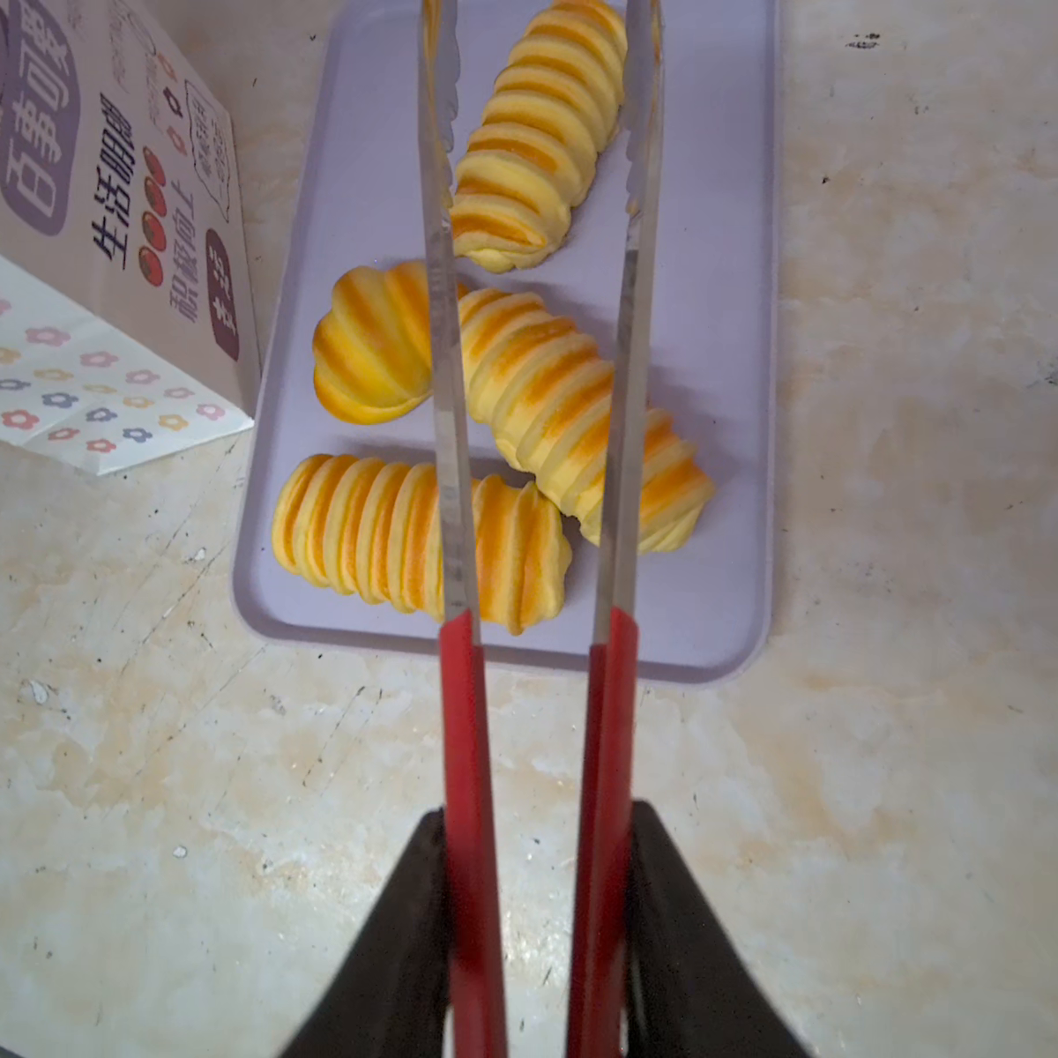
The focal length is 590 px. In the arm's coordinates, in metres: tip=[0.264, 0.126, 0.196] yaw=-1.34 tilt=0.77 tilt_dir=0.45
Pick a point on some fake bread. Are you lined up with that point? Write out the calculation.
Fake bread: pixel (376, 540)
Spot straight below the gripper: (530, 855)
Offset right in the image ≈ -0.099 m
Offset up in the image ≈ 0.087 m
Image right, in the arm's axes = (cos(yaw), sin(yaw)) = (cos(-1.34), sin(-1.34)) = (0.229, -0.973)
Image up, in the arm's axes = (-sin(yaw), cos(yaw)) = (0.973, 0.229)
Move = offset right × image right + offset up × image up = -0.099 × (0.229, -0.973) + 0.087 × (0.973, 0.229) = (0.062, 0.116) m
Target = tip + move = (0.264, 0.126) + (0.062, 0.116) = (0.326, 0.242) m
Distance to move = √(0.062² + 0.116²) = 0.132 m
Lined up (within 0.02 m)? 0.132 ≥ 0.02, so no
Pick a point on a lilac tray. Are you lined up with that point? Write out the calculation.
Lilac tray: pixel (715, 137)
Spot straight below the gripper: (530, 855)
Offset right in the image ≈ 0.066 m
Offset up in the image ≈ 0.290 m
Image right, in the arm's axes = (cos(yaw), sin(yaw)) = (cos(-1.34), sin(-1.34)) = (0.229, -0.973)
Image up, in the arm's axes = (-sin(yaw), cos(yaw)) = (0.973, 0.229)
Move = offset right × image right + offset up × image up = 0.066 × (0.229, -0.973) + 0.290 × (0.973, 0.229) = (0.297, 0.002) m
Target = tip + move = (0.264, 0.126) + (0.297, 0.002) = (0.561, 0.128) m
Distance to move = √(0.297² + 0.002²) = 0.297 m
Lined up (within 0.02 m)? 0.297 ≥ 0.02, so no
